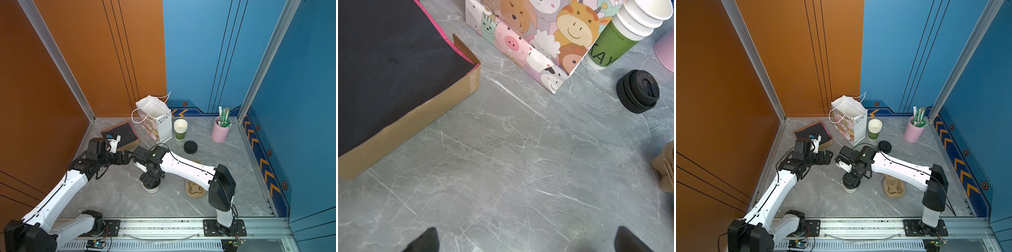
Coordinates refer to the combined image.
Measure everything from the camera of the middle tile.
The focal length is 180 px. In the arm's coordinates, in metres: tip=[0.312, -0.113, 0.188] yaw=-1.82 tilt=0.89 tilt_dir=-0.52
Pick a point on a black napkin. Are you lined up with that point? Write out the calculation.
Black napkin: pixel (359, 73)
Where the gripper would land if lowered straight down: (489, 221)
Offset right in the image ≈ -0.171 m
Offset up in the image ≈ 0.158 m
Image right, in the arm's axes = (cos(yaw), sin(yaw)) = (cos(-1.82), sin(-1.82)) = (-0.247, -0.969)
Image up, in the arm's axes = (-sin(yaw), cos(yaw)) = (0.969, -0.247)
Move = offset right * image right + offset up * image up = -0.171 * (-0.247, -0.969) + 0.158 * (0.969, -0.247) = (0.195, 0.127) m
New position = tip + move = (0.312, -0.113) + (0.195, 0.127) = (0.507, 0.014) m
Length of the move = sqrt(0.195^2 + 0.127^2) = 0.233 m
Lined up (within 0.02 m)? 0.233 >= 0.02, so no
